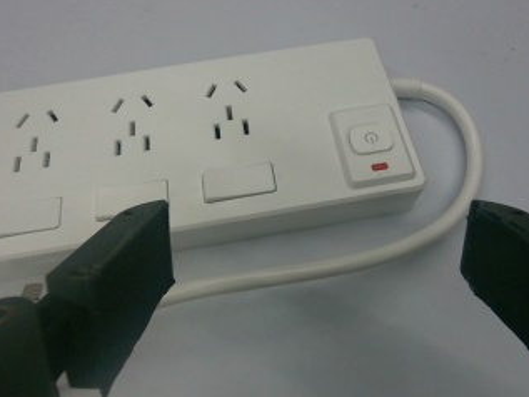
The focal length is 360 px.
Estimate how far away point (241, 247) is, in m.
0.165
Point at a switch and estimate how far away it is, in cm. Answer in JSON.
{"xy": [236, 182], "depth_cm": 15.0}
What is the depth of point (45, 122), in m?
0.166
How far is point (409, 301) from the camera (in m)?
0.153
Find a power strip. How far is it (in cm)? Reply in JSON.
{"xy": [261, 137], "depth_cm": 15.9}
